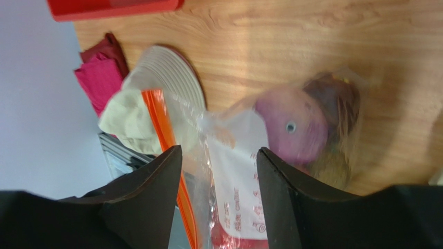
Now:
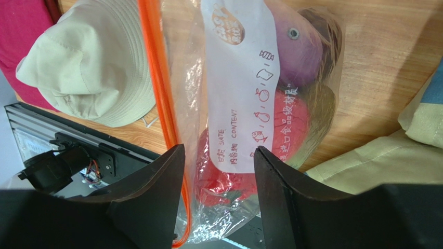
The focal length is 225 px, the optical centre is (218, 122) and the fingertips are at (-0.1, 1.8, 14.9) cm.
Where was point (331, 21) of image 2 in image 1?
[346, 89]
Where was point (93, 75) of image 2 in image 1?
[145, 126]
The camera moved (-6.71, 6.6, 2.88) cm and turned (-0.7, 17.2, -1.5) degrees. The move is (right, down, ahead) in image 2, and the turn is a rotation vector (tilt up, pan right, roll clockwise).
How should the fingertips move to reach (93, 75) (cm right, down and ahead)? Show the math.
Same point in image 1: (145, 126)
Lens distortion: small
Without the rotation = (145, 126) rotated by (0.7, -17.2, 1.5) degrees = (59, 120)
Parallax in y = 120 - 75 = 45 px
Pixels from centre = 120 - 122 = -2 px
Depth = (focal length * move down - pixels from centre * move ahead) / parallax = (225 * 6.6 - (-2) * 2.88) / 45 = (1485 - (-5.76)) / 45 = 1490.76 / 45 = 33.1 cm
Right of the camera ≈ -18.6 cm
Down from the camera ≈ -7.0 cm
Offset = (right, down, depth) - fingertips = (-18.6, -7.0, 33.1) - (-0.1, 1.8, 14.9) = (-18.5, -8.8, 18.2) cm
Between the fingers? no
